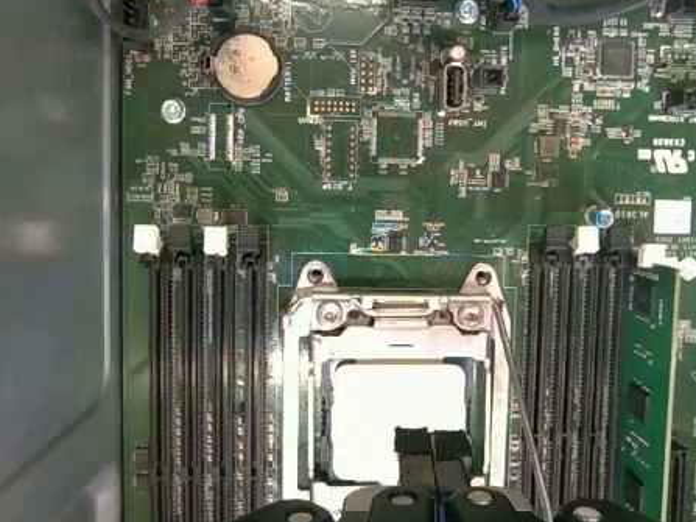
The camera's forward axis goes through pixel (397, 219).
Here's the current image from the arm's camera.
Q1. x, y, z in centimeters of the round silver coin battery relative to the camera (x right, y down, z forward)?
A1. (-4.8, -4.8, 19.5)

